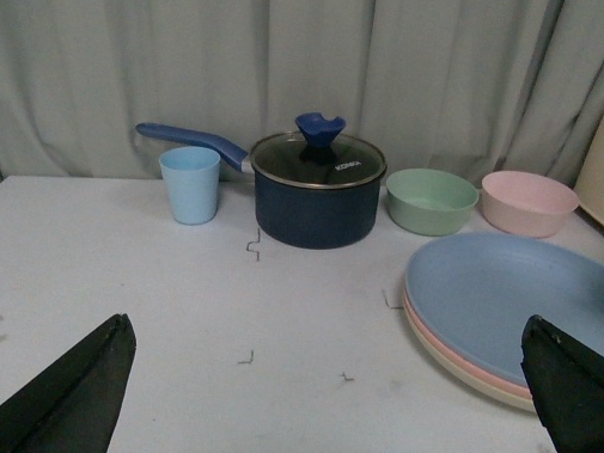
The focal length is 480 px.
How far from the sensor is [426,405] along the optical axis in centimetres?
39.8

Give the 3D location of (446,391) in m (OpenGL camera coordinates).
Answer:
(0.122, -0.139, -0.411)

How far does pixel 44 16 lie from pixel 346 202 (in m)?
0.433

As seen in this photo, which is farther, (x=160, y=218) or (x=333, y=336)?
(x=160, y=218)

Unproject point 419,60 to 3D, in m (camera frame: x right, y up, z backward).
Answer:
(0.147, 0.209, -0.603)

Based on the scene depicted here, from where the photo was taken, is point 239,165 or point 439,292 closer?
point 439,292

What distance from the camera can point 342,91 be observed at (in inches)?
24.83

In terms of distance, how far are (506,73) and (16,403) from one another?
0.675m

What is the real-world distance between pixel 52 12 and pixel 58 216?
0.257m

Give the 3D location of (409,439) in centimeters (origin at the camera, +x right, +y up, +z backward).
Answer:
(8.2, -16.3, -37.1)

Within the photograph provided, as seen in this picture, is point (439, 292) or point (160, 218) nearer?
point (439, 292)

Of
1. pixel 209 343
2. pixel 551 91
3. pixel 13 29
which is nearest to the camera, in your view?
pixel 209 343

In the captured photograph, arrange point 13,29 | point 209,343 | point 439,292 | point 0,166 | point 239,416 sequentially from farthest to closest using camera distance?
1. point 0,166
2. point 13,29
3. point 439,292
4. point 209,343
5. point 239,416

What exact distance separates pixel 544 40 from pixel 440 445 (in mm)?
516

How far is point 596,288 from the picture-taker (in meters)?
0.497

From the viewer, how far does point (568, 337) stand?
0.094 meters

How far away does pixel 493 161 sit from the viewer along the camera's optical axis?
704mm

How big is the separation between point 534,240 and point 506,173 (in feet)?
0.606

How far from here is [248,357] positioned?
16.95 inches

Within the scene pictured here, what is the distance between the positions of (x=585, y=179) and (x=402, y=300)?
0.362m

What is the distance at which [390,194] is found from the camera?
2.075 feet

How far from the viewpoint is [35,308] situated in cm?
47.1

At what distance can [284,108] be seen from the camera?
25.19 inches
